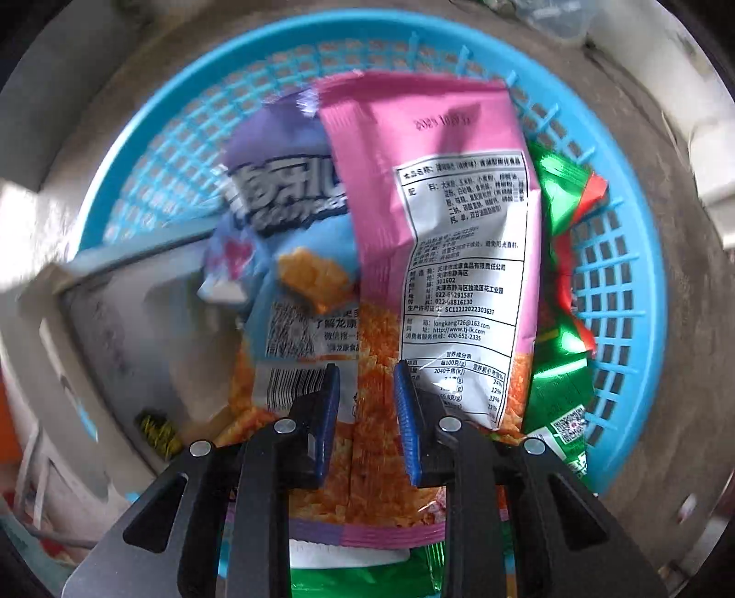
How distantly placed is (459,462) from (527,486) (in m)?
0.019

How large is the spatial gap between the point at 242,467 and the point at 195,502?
1.6 cm

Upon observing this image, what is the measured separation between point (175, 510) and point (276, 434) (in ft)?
0.120

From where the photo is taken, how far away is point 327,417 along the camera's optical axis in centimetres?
8.2

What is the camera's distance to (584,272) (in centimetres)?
10.3

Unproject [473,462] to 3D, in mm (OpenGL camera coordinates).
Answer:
(26, -38, -57)

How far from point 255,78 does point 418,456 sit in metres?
0.142

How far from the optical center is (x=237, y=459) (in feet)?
0.204

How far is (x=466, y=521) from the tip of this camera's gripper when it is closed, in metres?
0.090

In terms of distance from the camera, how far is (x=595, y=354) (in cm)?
9.9

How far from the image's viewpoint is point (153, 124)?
0.218 ft

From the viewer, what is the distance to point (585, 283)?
103 mm

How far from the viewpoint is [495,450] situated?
0.064 m

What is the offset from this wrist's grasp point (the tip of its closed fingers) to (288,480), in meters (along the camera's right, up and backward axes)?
(-0.020, -0.007, 0.070)

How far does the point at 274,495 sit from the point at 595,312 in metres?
0.141

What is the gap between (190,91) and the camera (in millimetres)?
68

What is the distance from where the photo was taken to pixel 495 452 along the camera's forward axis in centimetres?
6.3

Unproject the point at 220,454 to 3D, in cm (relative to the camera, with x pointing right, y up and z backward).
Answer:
(-4.0, -4.1, -6.3)

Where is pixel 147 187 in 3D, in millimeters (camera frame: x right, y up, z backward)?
(-89, 48, -84)

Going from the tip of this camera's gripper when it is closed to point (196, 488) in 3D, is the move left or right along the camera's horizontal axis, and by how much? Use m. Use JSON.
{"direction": "left", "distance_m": 0.040}
